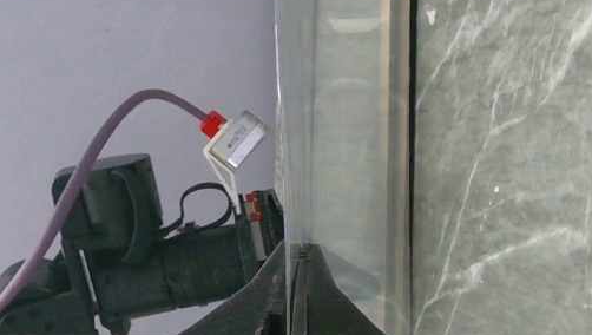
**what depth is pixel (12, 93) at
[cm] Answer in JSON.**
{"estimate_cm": 59.4}

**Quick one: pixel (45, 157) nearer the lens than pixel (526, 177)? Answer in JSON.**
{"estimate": false}

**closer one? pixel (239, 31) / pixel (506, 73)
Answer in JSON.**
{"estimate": "pixel (506, 73)"}

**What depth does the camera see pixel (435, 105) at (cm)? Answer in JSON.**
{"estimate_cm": 36.8}

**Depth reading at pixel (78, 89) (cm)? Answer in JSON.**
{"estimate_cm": 61.8}

